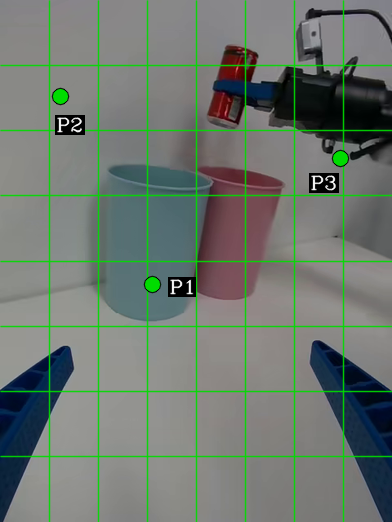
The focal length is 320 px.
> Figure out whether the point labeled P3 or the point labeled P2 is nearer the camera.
The point labeled P2.
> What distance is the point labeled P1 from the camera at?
19 inches.
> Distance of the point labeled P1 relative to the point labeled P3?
28 inches.
